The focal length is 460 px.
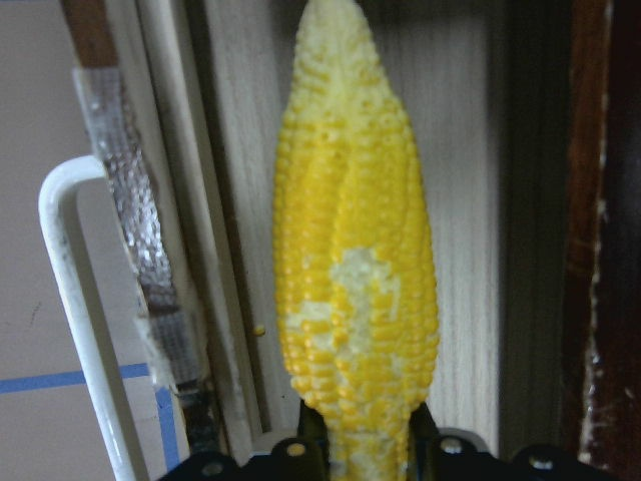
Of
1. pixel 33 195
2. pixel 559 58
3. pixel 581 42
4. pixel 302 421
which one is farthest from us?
pixel 33 195

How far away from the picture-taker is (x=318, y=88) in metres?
0.120

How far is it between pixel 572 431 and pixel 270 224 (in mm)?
133

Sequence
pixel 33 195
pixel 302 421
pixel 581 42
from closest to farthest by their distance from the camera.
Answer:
pixel 581 42
pixel 302 421
pixel 33 195

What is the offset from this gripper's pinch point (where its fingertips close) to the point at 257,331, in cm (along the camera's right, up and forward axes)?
(-4.3, 1.6, 5.5)

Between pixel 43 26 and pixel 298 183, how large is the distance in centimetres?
23.6

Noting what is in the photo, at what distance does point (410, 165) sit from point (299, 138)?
0.097 feet

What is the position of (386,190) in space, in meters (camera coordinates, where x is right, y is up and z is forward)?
(0.016, 0.013, 0.118)

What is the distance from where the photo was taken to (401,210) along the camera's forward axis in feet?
0.393

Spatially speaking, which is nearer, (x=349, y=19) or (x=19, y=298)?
(x=349, y=19)

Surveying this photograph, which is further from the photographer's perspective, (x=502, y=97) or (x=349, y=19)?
(x=502, y=97)

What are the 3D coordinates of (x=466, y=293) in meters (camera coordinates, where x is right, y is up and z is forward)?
(0.065, -0.023, 0.210)

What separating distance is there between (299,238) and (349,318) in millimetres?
24

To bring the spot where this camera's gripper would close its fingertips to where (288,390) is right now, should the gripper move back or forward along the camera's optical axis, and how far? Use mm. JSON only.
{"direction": "forward", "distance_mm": 66}

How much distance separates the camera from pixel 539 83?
0.178 m

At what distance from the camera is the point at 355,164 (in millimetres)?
117

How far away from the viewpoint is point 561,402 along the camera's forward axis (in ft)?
0.453

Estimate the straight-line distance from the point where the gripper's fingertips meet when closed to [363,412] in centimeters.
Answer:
3.8

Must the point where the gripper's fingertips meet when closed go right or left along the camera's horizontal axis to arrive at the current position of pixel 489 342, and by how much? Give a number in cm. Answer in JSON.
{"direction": "right", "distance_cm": 6.5}

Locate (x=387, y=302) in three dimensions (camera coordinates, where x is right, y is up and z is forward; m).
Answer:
(0.016, -0.015, 0.119)

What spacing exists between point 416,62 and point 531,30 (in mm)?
43

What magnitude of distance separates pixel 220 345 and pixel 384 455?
60 millimetres

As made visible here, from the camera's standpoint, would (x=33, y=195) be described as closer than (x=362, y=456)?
No

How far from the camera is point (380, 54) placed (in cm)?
17.9

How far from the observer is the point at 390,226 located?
11.9 cm

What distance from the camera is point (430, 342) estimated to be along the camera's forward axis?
129 millimetres

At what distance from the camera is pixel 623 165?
0.360 ft
